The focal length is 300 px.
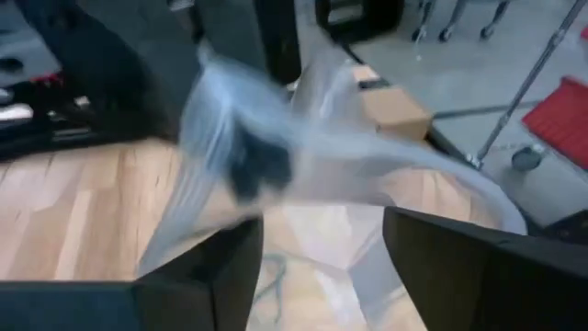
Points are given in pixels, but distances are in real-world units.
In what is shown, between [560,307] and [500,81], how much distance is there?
3.033 metres

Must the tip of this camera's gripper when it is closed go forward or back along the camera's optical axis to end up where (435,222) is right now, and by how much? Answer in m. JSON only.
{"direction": "back", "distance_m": 0.027}

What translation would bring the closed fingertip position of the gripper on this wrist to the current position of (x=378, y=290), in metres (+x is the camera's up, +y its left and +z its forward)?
(-0.113, -0.078, 0.208)

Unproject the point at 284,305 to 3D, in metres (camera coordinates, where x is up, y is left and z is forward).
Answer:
(-0.140, 0.011, 0.300)

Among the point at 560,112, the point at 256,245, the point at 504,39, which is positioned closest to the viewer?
the point at 256,245

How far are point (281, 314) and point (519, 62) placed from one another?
3.479m

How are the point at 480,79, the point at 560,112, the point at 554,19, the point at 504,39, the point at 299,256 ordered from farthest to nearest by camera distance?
the point at 554,19 → the point at 504,39 → the point at 480,79 → the point at 560,112 → the point at 299,256

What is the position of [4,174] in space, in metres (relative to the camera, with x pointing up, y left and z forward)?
(-0.010, 0.400, 0.405)

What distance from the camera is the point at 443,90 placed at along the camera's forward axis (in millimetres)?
2283

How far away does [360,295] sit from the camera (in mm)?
312

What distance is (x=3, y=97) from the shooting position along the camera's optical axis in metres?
0.095

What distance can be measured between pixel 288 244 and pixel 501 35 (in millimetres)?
4066

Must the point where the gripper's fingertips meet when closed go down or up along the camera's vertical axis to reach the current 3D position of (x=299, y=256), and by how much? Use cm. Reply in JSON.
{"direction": "down", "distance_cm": 8.4}

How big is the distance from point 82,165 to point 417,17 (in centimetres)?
366.2

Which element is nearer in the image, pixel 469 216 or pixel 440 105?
pixel 469 216

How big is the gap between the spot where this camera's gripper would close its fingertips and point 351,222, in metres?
0.283

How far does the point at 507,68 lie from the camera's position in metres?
2.671

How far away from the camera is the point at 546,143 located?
3.688ft

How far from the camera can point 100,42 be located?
8.0 cm

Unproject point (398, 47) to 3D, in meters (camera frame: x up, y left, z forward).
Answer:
(1.165, -1.002, 2.880)

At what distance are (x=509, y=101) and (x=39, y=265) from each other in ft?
8.967

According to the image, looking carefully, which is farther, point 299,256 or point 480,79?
point 480,79

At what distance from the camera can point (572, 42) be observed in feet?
3.231

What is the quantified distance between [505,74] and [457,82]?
558 millimetres

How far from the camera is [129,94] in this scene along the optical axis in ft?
0.297

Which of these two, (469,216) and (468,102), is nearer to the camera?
(469,216)

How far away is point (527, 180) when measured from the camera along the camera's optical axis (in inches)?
60.24
